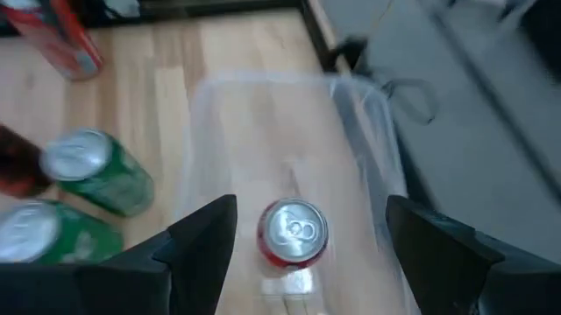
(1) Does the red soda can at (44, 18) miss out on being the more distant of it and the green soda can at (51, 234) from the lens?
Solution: No.
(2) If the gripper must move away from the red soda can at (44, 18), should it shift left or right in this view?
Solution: Right.
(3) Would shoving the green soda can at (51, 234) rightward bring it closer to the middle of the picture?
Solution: Yes.
